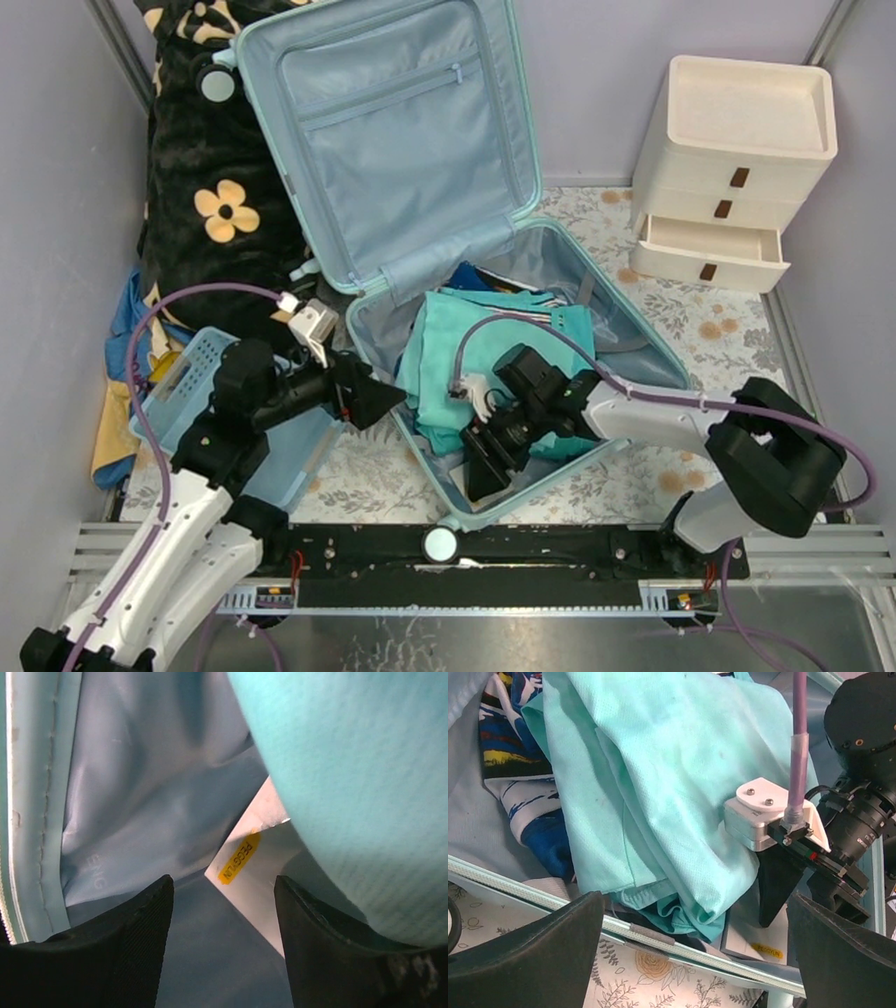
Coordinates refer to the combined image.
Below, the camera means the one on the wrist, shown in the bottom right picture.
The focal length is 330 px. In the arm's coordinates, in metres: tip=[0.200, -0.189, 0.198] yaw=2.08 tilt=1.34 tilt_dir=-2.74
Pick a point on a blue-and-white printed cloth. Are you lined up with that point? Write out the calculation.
Blue-and-white printed cloth: pixel (523, 801)
Where the gripper would land if it went straight down: (649, 930)
Gap right in the image ≈ -0.098 m
Gap up in the image ≈ 0.111 m
Image right, in the arm's axes = (cos(yaw), sin(yaw)) = (cos(2.08), sin(2.08)) = (-0.487, 0.873)
Image up, in the arm's axes = (-sin(yaw), cos(yaw)) = (-0.873, -0.487)
Move = gap right · image right + gap up · image up = -0.098 · (-0.487, 0.873) + 0.111 · (-0.873, -0.487) = (-0.049, -0.140) m
New position = tip + move = (0.200, -0.189) + (-0.049, -0.140) = (0.151, -0.329) m
Length of the move = √((-0.049)² + (-0.140)²) = 0.148 m
Lined up (within 0.02 m)? 0.148 ≥ 0.02, so no
